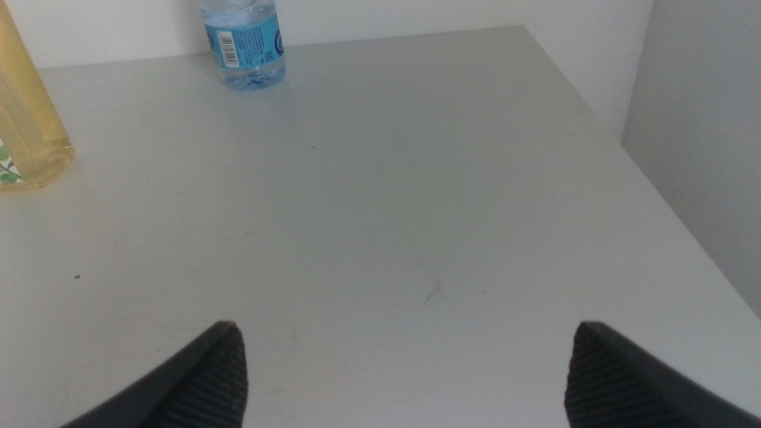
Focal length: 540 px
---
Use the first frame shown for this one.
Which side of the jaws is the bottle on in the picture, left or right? left
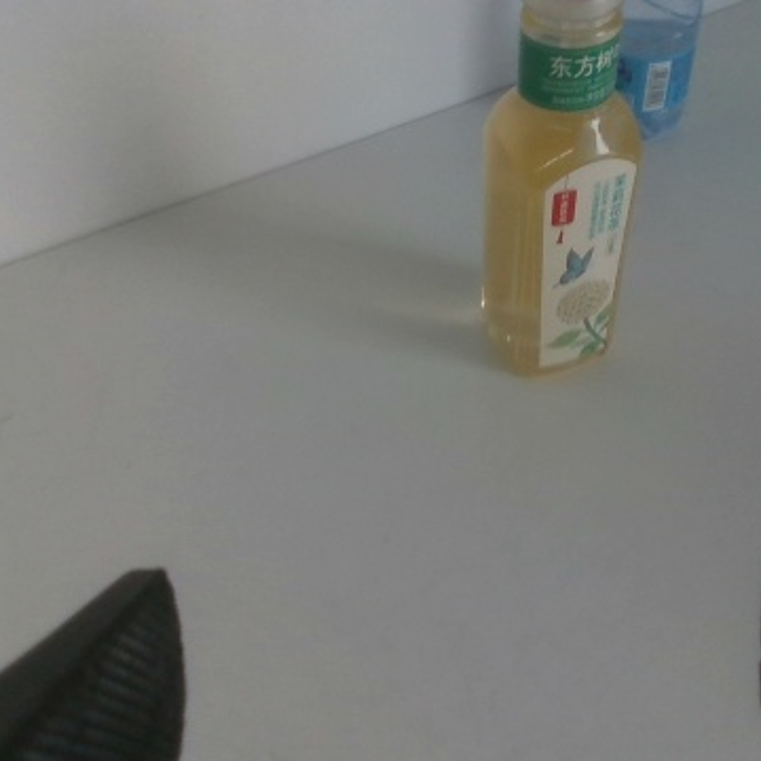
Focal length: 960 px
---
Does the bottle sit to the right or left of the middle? right
